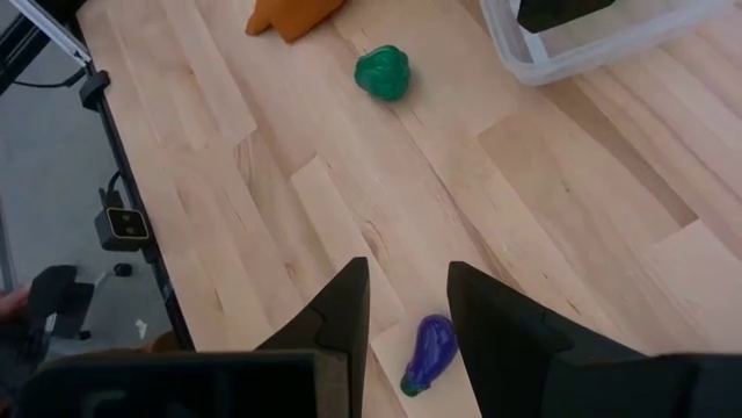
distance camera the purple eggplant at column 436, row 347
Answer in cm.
30.7
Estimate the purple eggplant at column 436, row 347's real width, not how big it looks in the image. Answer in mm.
30
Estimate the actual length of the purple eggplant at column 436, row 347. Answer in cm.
6.4
